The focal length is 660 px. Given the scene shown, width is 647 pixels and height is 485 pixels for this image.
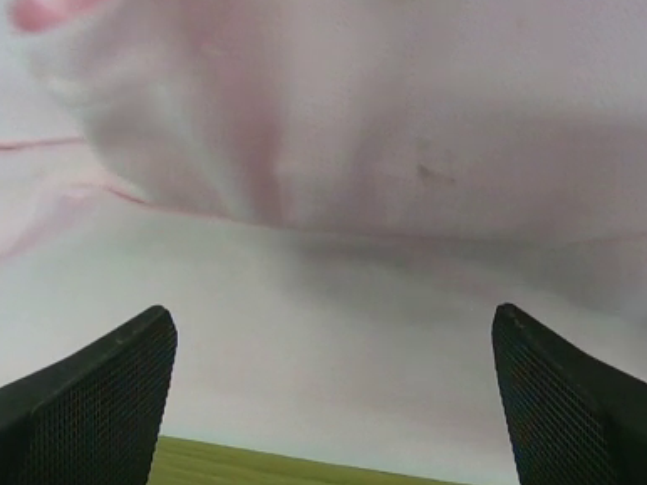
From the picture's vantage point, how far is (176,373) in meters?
0.224

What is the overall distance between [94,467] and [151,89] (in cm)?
10.4

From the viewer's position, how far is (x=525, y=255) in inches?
6.40

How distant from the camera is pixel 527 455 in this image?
12.0 centimetres

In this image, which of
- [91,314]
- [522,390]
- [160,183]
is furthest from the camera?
[91,314]

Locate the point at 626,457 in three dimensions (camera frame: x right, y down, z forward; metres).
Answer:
(0.035, 0.025, 0.075)

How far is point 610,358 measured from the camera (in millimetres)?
167

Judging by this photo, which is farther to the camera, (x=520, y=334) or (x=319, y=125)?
(x=319, y=125)

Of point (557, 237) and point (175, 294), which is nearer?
point (557, 237)

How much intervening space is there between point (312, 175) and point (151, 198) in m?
0.052

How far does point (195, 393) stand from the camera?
225mm

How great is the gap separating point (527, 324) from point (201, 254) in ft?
0.339

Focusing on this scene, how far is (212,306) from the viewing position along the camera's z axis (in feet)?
0.672

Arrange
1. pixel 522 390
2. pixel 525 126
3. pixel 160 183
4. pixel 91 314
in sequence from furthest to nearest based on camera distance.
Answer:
pixel 91 314 → pixel 160 183 → pixel 525 126 → pixel 522 390

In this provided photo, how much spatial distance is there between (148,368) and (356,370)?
7.9cm

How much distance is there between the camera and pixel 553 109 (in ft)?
0.473

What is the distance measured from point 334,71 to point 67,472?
0.340 feet

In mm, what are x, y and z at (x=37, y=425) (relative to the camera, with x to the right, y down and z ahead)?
(-38, 24, 89)

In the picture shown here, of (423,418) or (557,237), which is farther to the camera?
(423,418)

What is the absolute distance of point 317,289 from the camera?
18.9 centimetres

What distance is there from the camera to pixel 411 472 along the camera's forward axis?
0.209 m

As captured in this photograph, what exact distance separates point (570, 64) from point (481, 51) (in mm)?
19

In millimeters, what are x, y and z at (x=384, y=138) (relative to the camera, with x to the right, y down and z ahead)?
(15, -26, 161)
